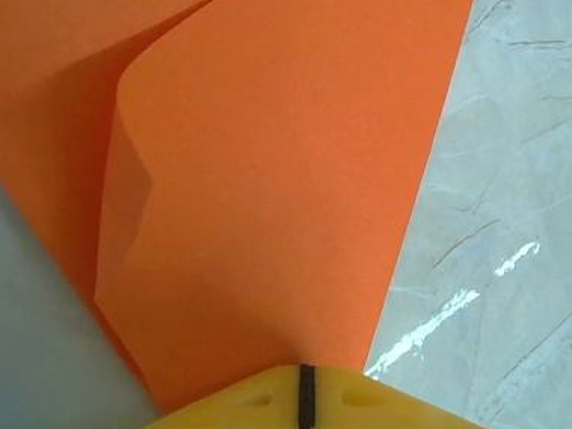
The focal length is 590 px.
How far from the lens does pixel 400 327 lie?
10.8 cm

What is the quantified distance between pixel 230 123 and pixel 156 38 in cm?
1.4

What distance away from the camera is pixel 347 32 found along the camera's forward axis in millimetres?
81

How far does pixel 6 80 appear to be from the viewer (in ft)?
0.20

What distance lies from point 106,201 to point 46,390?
0.03 m

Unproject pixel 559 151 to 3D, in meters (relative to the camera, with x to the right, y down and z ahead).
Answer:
(0.058, -0.013, 0.123)

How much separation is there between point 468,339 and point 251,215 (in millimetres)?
63

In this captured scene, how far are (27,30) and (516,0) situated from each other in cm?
8.5

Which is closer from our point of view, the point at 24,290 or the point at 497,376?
the point at 24,290

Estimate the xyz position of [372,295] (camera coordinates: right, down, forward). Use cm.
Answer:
(1.4, 1.3, 9.8)

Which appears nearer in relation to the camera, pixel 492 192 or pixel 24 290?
pixel 24 290

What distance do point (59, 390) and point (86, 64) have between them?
40mm

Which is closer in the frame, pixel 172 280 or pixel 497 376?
pixel 172 280

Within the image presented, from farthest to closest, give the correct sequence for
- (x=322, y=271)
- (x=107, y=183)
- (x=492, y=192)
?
(x=492, y=192) → (x=322, y=271) → (x=107, y=183)

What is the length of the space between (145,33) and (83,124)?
13 mm

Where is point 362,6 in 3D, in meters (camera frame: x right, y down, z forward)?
(0.011, -0.029, 0.081)

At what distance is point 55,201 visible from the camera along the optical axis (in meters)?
0.07

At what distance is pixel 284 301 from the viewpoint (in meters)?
0.09

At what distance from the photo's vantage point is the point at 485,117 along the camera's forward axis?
0.11 m

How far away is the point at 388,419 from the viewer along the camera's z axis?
0.240 feet

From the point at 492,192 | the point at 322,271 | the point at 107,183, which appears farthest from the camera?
the point at 492,192

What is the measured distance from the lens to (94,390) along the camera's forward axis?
7.8 cm

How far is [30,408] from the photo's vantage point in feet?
0.24
